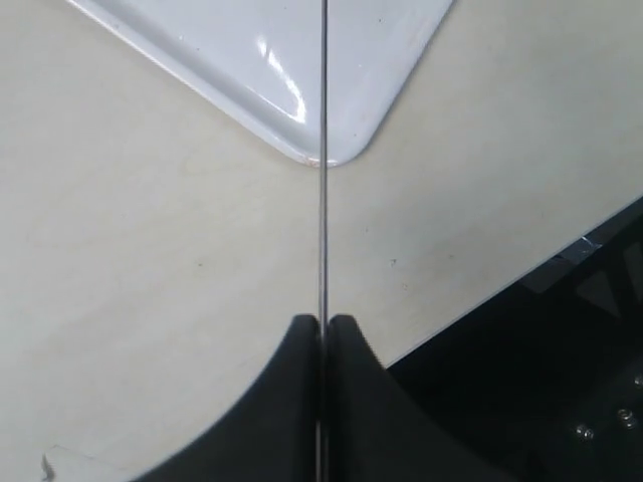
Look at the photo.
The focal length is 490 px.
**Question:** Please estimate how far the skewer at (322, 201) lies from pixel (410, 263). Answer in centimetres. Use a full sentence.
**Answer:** The skewer at (322, 201) and pixel (410, 263) sit about 6.1 cm from each other.

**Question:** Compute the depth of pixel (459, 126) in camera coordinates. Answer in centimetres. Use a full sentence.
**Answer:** From the lens, pixel (459, 126) is about 27.9 cm away.

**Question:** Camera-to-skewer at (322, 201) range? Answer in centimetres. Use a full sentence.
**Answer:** Measured from the camera, the skewer at (322, 201) is 25.3 cm away.

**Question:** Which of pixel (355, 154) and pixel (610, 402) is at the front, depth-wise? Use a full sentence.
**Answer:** Looking at pixel (355, 154) and pixel (610, 402), the camera sits closer to pixel (355, 154).

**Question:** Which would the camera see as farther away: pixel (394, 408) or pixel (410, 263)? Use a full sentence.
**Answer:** As for pixel (394, 408) and pixel (410, 263), the farther away is pixel (410, 263).

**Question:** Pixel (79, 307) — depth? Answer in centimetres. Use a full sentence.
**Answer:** In camera coordinates, pixel (79, 307) has a depth of 21.7 cm.

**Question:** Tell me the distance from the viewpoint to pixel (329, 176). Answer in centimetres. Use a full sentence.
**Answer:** In camera coordinates, pixel (329, 176) has a depth of 25.4 cm.

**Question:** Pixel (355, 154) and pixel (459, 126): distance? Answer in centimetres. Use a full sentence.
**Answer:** A straight line from pixel (355, 154) to pixel (459, 126) would be 6.7 cm long.

